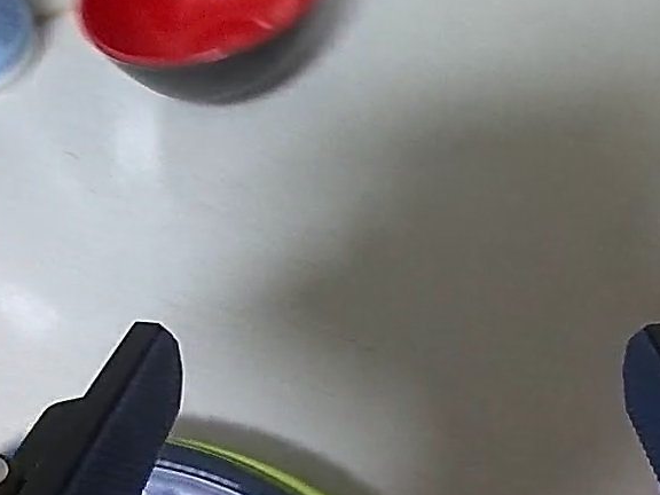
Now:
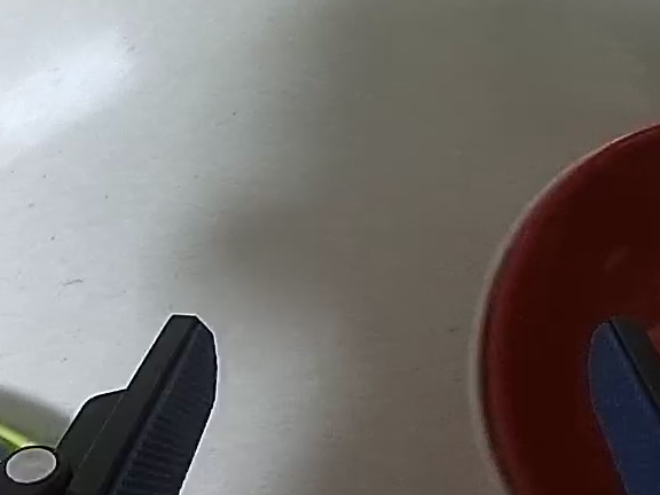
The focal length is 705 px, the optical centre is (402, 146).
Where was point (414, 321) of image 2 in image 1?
out of view
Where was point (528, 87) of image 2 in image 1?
out of view
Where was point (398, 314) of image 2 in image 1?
out of view
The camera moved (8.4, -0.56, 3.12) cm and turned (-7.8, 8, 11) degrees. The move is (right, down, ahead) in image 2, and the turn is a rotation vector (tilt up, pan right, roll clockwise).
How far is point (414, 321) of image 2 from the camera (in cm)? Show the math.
Same point in image 1: out of view, so can't triangulate
Depth ≈ 22.6 cm
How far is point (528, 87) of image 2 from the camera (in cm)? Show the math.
Same point in image 1: out of view, so can't triangulate
Depth ≈ 26.8 cm
